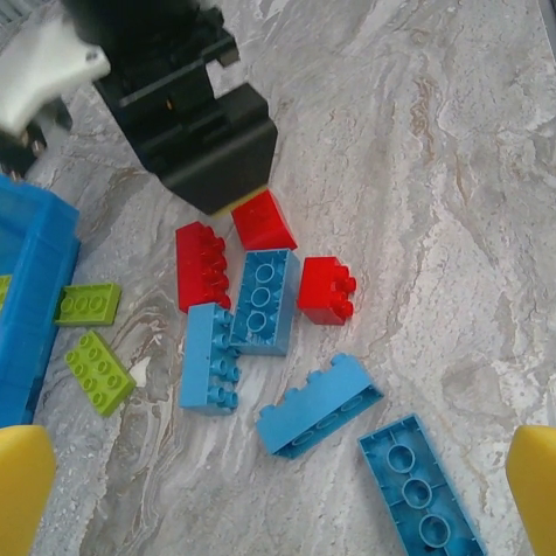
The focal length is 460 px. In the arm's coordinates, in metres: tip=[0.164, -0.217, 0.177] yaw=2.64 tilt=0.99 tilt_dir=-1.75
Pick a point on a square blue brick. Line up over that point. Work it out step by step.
Square blue brick: at (210, 370)
Going straight down, the gripper lands at: (420, 486)
Offset right in the image ≈ -0.107 m
Offset up in the image ≈ 0.064 m
Image right, in the arm's axes = (cos(yaw), sin(yaw)) = (cos(2.64), sin(2.64)) = (-0.877, 0.481)
Image up, in the arm's axes = (-sin(yaw), cos(yaw)) = (-0.481, -0.877)
Move = offset right * image right + offset up * image up = -0.107 * (-0.877, 0.481) + 0.064 * (-0.481, -0.877) = (0.063, -0.108) m
Target = tip + move = (0.164, -0.217) + (0.063, -0.108) = (0.227, -0.325) m
Distance to move = sqrt(0.063^2 + (-0.108)^2) = 0.125 m
Lined up before the move (within 0.02 m)? 0.125 >= 0.02, so no
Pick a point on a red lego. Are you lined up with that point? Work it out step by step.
Red lego: at (327, 285)
Going straight down, the gripper lands at: (420, 486)
Offset right in the image ≈ -0.033 m
Offset up in the image ≈ 0.104 m
Image right, in the arm's axes = (cos(yaw), sin(yaw)) = (cos(2.64), sin(2.64)) = (-0.877, 0.481)
Image up, in the arm's axes = (-sin(yaw), cos(yaw)) = (-0.481, -0.877)
Move = offset right * image right + offset up * image up = -0.033 * (-0.877, 0.481) + 0.104 * (-0.481, -0.877) = (-0.021, -0.107) m
Target = tip + move = (0.164, -0.217) + (-0.021, -0.107) = (0.143, -0.324) m
Distance to move = sqrt((-0.021)^2 + (-0.107)^2) = 0.109 m
Lined up (within 0.02 m)? 0.109 >= 0.02, so no
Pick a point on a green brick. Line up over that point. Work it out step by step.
Green brick: at (106, 382)
Going straight down, the gripper lands at: (420, 486)
Offset right in the image ≈ -0.203 m
Offset up in the image ≈ 0.071 m
Image right, in the arm's axes = (cos(yaw), sin(yaw)) = (cos(2.64), sin(2.64)) = (-0.877, 0.481)
Image up, in the arm's axes = (-sin(yaw), cos(yaw)) = (-0.481, -0.877)
Move = offset right * image right + offset up * image up = -0.203 * (-0.877, 0.481) + 0.071 * (-0.481, -0.877) = (0.144, -0.160) m
Target = tip + move = (0.164, -0.217) + (0.144, -0.160) = (0.308, -0.377) m
Distance to move = sqrt(0.144^2 + (-0.160)^2) = 0.215 m
Lined up before the move (within 0.02 m)? 0.215 >= 0.02, so no
